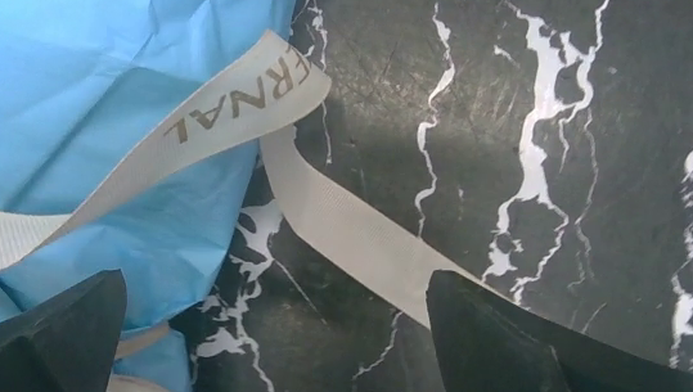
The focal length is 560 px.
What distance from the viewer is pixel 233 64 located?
0.413ft

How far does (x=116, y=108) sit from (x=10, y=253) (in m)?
0.043

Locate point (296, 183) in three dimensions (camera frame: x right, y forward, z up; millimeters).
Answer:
(-19, 207, 5)

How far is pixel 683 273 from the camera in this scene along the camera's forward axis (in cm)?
20.6

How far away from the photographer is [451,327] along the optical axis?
131 mm

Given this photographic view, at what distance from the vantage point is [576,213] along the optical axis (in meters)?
0.205

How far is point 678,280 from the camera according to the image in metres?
0.206

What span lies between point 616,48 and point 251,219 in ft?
0.458

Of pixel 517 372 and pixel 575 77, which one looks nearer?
pixel 517 372

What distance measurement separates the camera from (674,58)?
0.654 ft

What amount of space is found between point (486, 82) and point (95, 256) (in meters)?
0.142

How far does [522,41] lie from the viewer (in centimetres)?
20.0

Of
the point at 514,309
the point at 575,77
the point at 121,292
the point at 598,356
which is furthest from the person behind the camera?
the point at 575,77

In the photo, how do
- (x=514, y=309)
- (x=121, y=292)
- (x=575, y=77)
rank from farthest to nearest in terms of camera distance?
(x=575, y=77)
(x=121, y=292)
(x=514, y=309)

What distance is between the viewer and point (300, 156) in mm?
206

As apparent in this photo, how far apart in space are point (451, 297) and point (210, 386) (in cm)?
12.7

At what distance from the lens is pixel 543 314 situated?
209mm

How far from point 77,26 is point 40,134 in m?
0.029

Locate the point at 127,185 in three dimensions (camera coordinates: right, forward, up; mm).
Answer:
(-47, 114, 2)

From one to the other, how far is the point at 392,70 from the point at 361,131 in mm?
24

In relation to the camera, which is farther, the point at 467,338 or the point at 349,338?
the point at 349,338

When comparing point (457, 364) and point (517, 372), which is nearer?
point (517, 372)

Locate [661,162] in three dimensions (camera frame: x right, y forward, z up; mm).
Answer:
(106, 203, 11)
